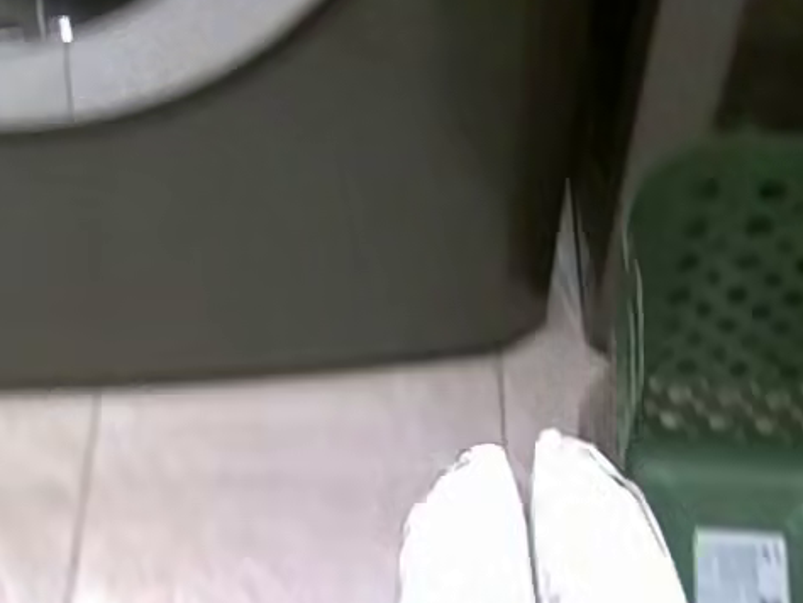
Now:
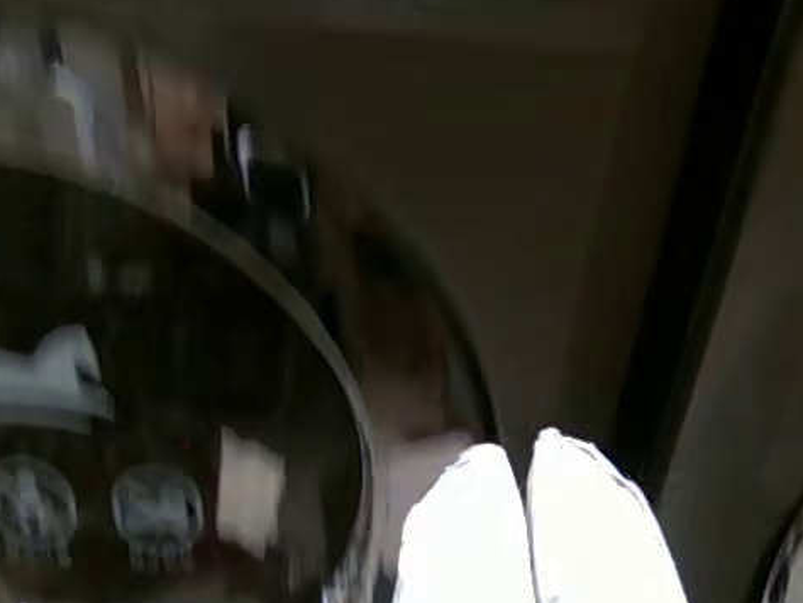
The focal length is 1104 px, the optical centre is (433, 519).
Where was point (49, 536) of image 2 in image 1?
out of view
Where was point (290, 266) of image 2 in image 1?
out of view
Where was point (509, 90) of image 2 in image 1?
out of view
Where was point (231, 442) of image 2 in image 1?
out of view
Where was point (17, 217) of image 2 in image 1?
out of view
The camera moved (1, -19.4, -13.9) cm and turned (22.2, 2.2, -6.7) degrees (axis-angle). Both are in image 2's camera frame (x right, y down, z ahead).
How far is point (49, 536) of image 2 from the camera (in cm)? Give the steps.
Same point in image 1: out of view, so can't triangulate
Depth by eye ≈ 67.2 cm
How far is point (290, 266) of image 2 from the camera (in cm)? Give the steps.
Same point in image 1: out of view, so can't triangulate
Depth by eye ≈ 54.3 cm
